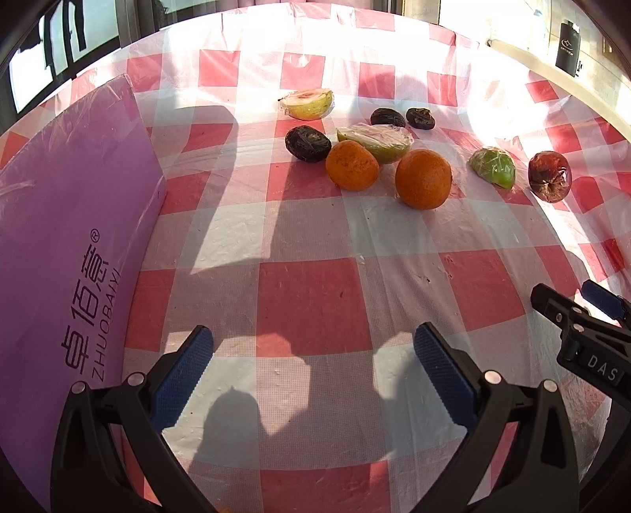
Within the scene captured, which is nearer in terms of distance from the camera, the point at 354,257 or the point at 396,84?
the point at 354,257

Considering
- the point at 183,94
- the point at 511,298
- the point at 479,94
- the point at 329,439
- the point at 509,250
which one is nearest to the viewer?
the point at 329,439

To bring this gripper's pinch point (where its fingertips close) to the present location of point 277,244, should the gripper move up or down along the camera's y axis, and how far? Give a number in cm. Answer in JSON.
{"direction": "up", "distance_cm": 4.4}

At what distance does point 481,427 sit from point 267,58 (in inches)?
14.46

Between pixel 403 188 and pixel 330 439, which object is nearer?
pixel 330 439

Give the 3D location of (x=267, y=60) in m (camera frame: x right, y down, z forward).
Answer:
(-0.060, -0.254, 0.229)

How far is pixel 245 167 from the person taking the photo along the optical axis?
0.672 feet

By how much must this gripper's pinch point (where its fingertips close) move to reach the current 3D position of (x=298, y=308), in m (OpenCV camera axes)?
(-0.008, -0.010, -0.006)

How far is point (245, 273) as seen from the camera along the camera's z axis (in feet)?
0.45

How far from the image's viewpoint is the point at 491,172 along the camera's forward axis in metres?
0.19

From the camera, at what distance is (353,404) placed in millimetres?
95

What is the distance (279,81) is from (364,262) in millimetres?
271

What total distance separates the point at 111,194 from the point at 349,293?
0.15 meters

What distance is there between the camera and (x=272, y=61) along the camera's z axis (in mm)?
232

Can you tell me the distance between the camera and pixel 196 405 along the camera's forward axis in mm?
92

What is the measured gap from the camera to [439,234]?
0.15 metres

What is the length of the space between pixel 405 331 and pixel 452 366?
0.149ft

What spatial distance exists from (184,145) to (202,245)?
0.18 m

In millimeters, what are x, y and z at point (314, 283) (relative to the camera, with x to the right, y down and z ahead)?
(0, 13, 134)

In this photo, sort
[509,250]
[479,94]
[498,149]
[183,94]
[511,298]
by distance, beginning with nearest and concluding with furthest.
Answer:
[511,298], [509,250], [498,149], [183,94], [479,94]

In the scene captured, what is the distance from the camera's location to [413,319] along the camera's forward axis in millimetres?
119

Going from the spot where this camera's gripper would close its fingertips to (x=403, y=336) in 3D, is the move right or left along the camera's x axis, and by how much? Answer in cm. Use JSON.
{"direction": "right", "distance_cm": 4.5}

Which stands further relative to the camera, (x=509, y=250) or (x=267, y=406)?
(x=509, y=250)

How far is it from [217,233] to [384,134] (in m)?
0.15

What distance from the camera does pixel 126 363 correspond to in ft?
0.33

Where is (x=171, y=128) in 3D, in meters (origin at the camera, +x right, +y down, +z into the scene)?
(-0.188, -0.173, 0.245)

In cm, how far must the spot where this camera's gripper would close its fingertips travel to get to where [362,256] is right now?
4.9
